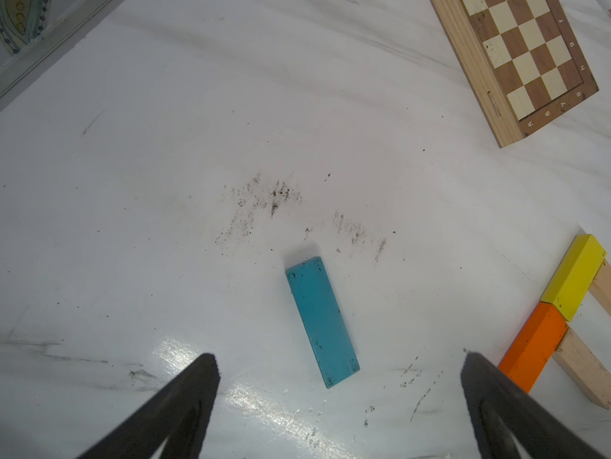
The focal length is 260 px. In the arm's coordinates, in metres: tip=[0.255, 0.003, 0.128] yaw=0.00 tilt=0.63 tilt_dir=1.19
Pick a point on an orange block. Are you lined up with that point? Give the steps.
Orange block: at (537, 341)
Where the gripper would land if lowered straight down: (306, 310)
Error right in the picture: about 0.220 m
Error up in the picture: about -0.040 m
Picture right, in the arm's axes = (cos(yaw), sin(yaw)) = (cos(0.00), sin(0.00)) = (1.000, 0.000)
Picture up, in the arm's axes = (-sin(yaw), cos(yaw)) = (0.000, 1.000)
Move = error right * picture right + error up * picture up = 0.220 * (1.000, 0.000) + (-0.040) * (0.000, 1.000) = (0.220, -0.040) m
Goal = tip + move = (0.255, 0.003) + (0.220, -0.040) = (0.475, -0.037) m
Length of the move = sqrt(0.220^2 + (-0.040)^2) = 0.224 m
Lined up (within 0.02 m)? 0.224 >= 0.02, so no
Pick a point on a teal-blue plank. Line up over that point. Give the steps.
Teal-blue plank: at (307, 278)
Where the gripper would land if lowered straight down: (306, 310)
Error right in the picture: about 0.001 m
Error up in the picture: about 0.023 m
Picture right, in the arm's axes = (cos(yaw), sin(yaw)) = (cos(0.00), sin(0.00)) = (1.000, 0.000)
Picture up, in the arm's axes = (-sin(yaw), cos(yaw)) = (0.000, 1.000)
Move = error right * picture right + error up * picture up = 0.001 * (1.000, 0.000) + 0.023 * (0.000, 1.000) = (0.001, 0.023) m
Goal = tip + move = (0.255, 0.003) + (0.001, 0.023) = (0.256, 0.026) m
Length of the move = sqrt(0.001^2 + 0.023^2) = 0.023 m
Lined up before moving (within 0.02 m)? 0.023 >= 0.02, so no
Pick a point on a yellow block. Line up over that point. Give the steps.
Yellow block: at (582, 260)
Where the gripper would land if lowered straight down: (306, 310)
Error right in the picture: about 0.288 m
Error up in the picture: about 0.031 m
Picture right, in the arm's axes = (cos(yaw), sin(yaw)) = (cos(0.00), sin(0.00)) = (1.000, 0.000)
Picture up, in the arm's axes = (-sin(yaw), cos(yaw)) = (0.000, 1.000)
Move = error right * picture right + error up * picture up = 0.288 * (1.000, 0.000) + 0.031 * (0.000, 1.000) = (0.288, 0.031) m
Goal = tip + move = (0.255, 0.003) + (0.288, 0.031) = (0.543, 0.034) m
Length of the move = sqrt(0.288^2 + 0.031^2) = 0.290 m
Lined up before moving (within 0.02 m)? 0.290 >= 0.02, so no
